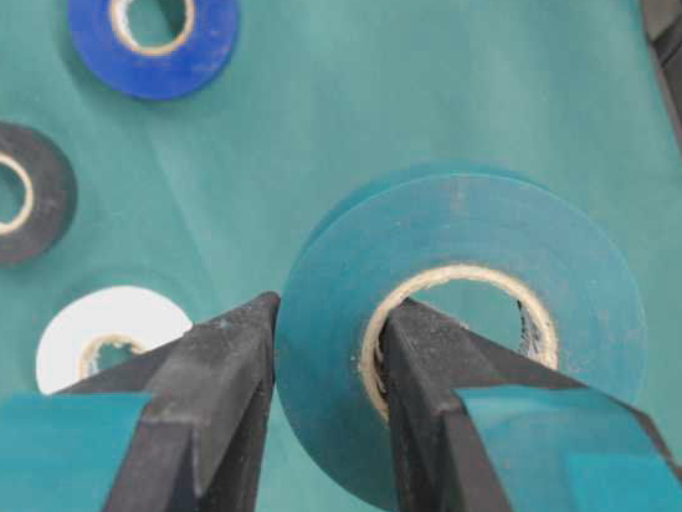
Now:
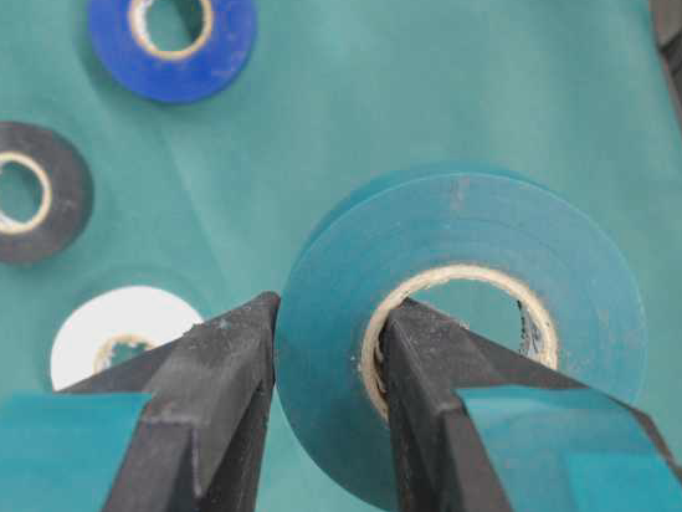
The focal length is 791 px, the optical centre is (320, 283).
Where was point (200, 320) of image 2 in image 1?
[193, 320]
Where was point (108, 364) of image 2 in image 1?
[95, 365]
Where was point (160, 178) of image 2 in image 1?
[144, 177]
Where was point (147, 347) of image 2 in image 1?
[132, 347]
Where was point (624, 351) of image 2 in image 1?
moved
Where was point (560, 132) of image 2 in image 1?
[549, 125]
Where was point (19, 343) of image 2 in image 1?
[4, 346]
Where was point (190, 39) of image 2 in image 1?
[172, 34]
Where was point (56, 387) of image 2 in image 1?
[44, 388]
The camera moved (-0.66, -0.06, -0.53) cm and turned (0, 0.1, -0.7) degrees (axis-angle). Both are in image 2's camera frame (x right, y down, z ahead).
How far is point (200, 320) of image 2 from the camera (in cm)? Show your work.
Same point in image 1: (193, 320)
Lens distortion: small
Corrected for the turn = (193, 320) rotated by (0, -0.1, 0.7) degrees = (191, 318)
Disparity in x = 191 - 200 = -9 px, too small to triangulate
Depth by eye ≈ 39.2 cm
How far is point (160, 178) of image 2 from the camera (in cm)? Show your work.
Same point in image 1: (144, 177)
Lens distortion: small
Corrected for the turn = (144, 177) rotated by (0, -0.1, 0.7) degrees = (144, 175)
Disparity in x = 144 - 160 = -16 px
Pixels from centre = 144 - 320 = -176 px
Depth = (focal length × move right - pixels from centre × move ahead) / disparity = (791 × (-0.66) - (-176) × (-0.53)) / (-16) = (-522.06 - 93.28) / (-16) = -615.34 / (-16) = 38.5 cm
